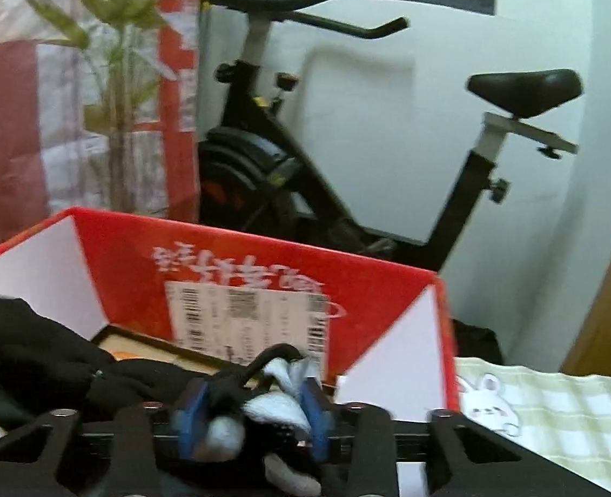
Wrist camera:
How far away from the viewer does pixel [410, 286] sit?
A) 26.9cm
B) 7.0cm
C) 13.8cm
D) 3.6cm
A)

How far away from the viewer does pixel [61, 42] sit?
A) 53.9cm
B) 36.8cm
A)

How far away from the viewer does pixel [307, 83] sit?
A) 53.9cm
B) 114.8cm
B)

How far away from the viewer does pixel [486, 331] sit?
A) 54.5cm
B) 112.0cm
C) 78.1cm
B)

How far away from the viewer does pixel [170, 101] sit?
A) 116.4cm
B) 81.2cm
B)

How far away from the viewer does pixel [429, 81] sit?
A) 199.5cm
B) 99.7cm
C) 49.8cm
B)

